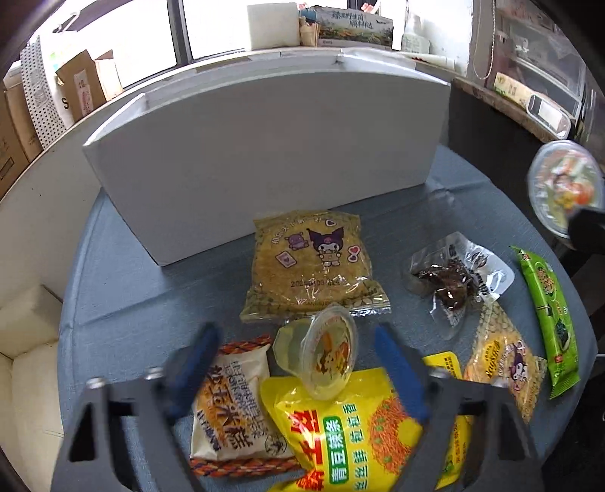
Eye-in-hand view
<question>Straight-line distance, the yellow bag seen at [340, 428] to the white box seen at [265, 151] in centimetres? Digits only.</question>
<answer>16.1</answer>
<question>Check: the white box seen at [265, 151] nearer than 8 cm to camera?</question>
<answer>No</answer>
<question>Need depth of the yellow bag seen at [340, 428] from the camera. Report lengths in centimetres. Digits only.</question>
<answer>8.9</answer>
